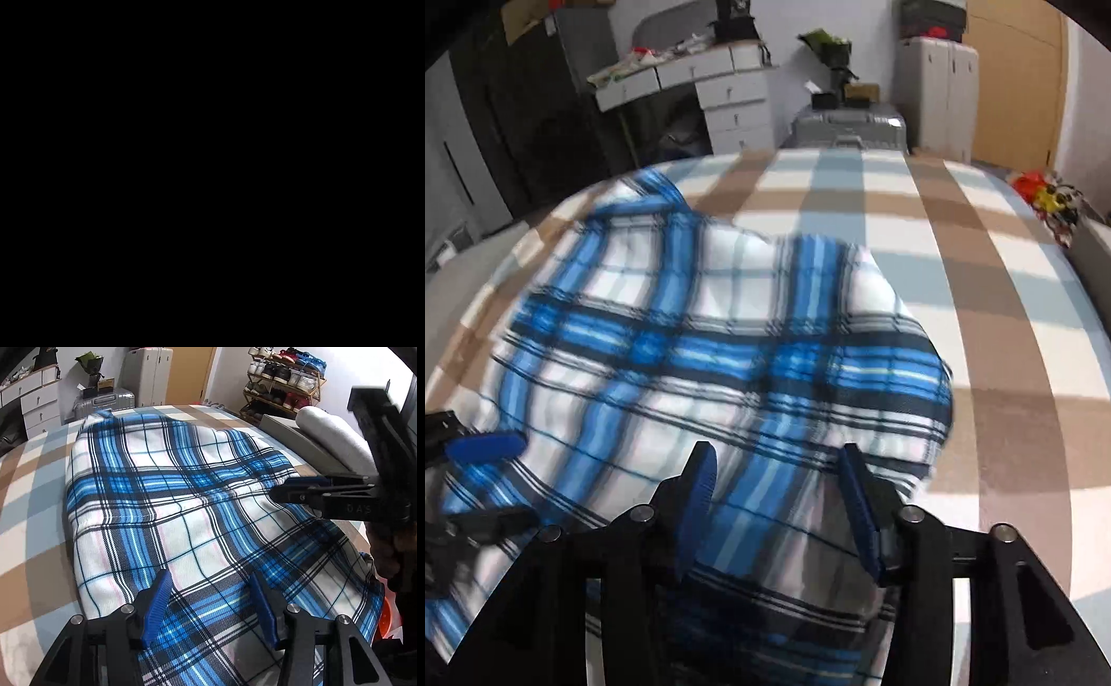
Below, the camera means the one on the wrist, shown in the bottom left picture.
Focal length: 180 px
Operator: How far from the camera would you say the spot at 239,661 is?
Robot: 0.080 meters
Operator: Tell me how far into the scene the spot at 285,448 sits, measured from the camera.
Robot: 0.362 meters
Operator: Find the depth of the spot at 298,619.
Robot: 0.059 meters
Operator: How far is the spot at 324,400 from where the picture was taken?
Robot: 0.957 meters
Operator: What's the camera's distance to the spot at 202,401?
Robot: 1.883 meters
Operator: Tell me the distance from the camera to the spot at 91,569.
Robot: 0.095 meters
Operator: Find the real distance, not the image one, between the spot at 298,619 and the spot at 324,400.
Robot: 1.565 meters
Operator: I'd like the distance from the camera to the spot at 234,425.
Robot: 0.379 meters
